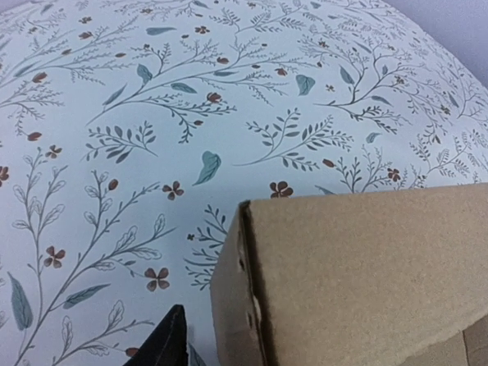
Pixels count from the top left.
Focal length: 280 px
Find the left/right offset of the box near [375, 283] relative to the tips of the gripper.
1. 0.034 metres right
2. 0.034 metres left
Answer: 1.
